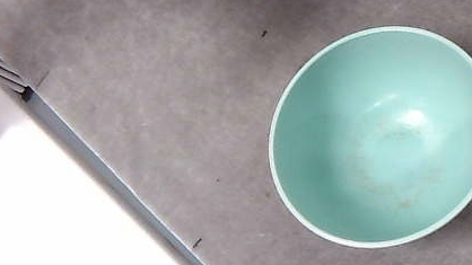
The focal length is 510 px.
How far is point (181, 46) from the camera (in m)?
0.39
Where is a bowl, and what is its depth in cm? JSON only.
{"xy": [383, 134], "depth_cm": 31.5}
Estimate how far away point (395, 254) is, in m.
0.30
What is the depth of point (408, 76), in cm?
29.1
